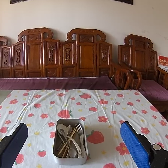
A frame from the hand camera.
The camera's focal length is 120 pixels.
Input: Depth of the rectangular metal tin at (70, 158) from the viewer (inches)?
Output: It's about 12 in away.
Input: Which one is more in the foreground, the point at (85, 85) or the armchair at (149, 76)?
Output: The point at (85, 85) is closer.
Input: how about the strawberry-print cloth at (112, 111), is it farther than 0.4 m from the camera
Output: yep
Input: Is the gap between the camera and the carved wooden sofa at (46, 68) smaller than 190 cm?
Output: yep
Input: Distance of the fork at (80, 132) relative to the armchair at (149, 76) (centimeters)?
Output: Roughly 157 cm.
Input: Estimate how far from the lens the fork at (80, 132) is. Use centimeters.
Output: Depth: 49 cm.
